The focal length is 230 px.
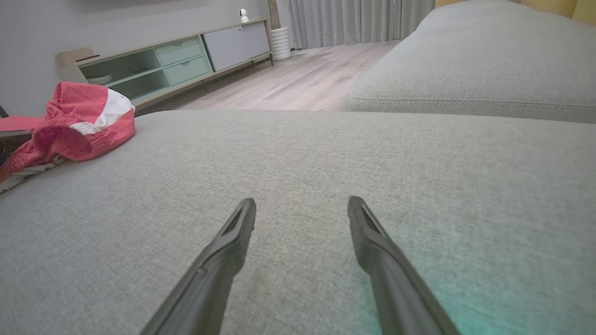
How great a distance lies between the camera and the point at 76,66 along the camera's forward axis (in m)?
1.409

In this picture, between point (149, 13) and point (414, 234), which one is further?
point (149, 13)

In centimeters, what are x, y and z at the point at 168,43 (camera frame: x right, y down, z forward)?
(-101.8, -112.3, 175.4)

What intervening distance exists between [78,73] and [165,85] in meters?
0.568

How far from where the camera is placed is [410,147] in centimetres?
16.6

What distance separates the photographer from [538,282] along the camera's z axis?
0.079 meters

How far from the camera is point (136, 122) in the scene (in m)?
0.394

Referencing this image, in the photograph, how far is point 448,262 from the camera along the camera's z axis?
0.091 meters

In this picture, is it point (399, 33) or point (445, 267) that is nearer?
point (445, 267)

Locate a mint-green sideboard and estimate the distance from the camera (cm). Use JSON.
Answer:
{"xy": [177, 61], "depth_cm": 185.6}

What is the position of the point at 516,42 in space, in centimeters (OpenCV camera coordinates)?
(42.4, -28.0, 41.9)

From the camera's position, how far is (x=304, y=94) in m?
1.644

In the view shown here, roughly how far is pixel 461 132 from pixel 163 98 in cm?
233.4

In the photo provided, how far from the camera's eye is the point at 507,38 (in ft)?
1.475

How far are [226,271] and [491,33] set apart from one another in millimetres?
744

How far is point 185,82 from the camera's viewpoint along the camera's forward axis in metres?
1.953

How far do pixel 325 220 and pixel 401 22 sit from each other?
360.4 centimetres

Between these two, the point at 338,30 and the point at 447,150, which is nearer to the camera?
the point at 447,150
